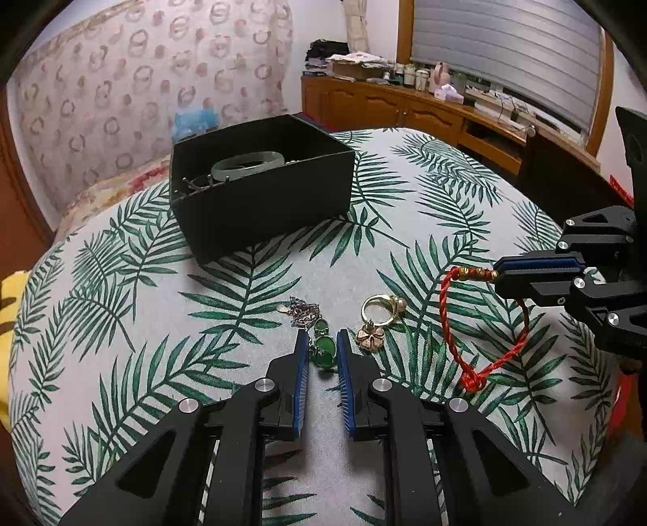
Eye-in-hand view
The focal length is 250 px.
[request] From the camera's point of view, which is nearer: the green-stone pendant located at <324, 348> or the open black box located at <263, 202>?
[reply] the green-stone pendant
[request] How much distance separates the camera from the flower charm located at <370, 338>? A rough figure will do.
[reply] 13 cm
[request] What depth does the camera see the round table located at <162, 283> at? A rough figure will do.
[reply] 15 cm
[request] The spot at <494, 295> vs the spot at <229, 365>, which is nearer the lens?
[reply] the spot at <229, 365>
[request] how far the wooden sideboard located at <404, 109> from the flower charm located at <370, 338>
A rough figure will do.
[reply] 149 cm
